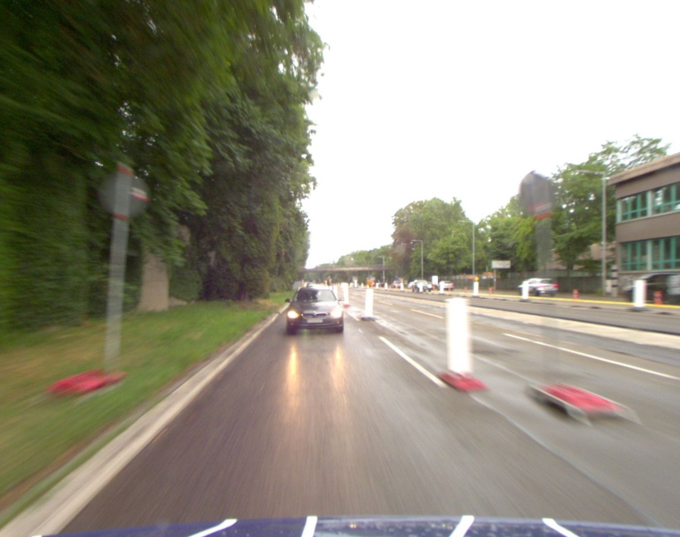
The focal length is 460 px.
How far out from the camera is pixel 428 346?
12347 mm

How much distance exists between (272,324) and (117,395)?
1253cm

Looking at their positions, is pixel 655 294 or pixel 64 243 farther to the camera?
pixel 655 294

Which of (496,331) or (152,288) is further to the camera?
(152,288)

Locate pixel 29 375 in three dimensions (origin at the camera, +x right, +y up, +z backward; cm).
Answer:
(-458, -156, -642)

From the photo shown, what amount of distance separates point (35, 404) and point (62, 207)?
6.73 metres

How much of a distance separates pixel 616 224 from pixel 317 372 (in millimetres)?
43418

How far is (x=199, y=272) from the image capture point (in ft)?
81.2

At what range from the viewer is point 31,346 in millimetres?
7943

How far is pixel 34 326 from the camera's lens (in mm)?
9515

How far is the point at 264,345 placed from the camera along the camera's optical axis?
12.2 metres

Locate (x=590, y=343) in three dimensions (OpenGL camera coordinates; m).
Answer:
(6.47, -1.99, -12.41)

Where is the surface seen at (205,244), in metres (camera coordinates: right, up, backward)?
(-7.59, 1.30, -25.31)

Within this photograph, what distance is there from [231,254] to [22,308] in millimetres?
19236

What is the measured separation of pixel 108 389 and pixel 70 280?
6.35 m

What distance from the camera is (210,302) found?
81.9 feet

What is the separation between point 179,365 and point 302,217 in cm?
5572

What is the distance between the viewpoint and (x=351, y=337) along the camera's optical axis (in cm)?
1446

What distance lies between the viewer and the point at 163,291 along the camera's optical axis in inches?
778

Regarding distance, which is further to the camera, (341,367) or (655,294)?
(655,294)

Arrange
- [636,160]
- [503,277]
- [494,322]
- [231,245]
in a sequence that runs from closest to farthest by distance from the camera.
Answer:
1. [494,322]
2. [231,245]
3. [636,160]
4. [503,277]

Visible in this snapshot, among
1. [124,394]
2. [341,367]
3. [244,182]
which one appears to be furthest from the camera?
[244,182]

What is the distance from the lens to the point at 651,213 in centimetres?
3830
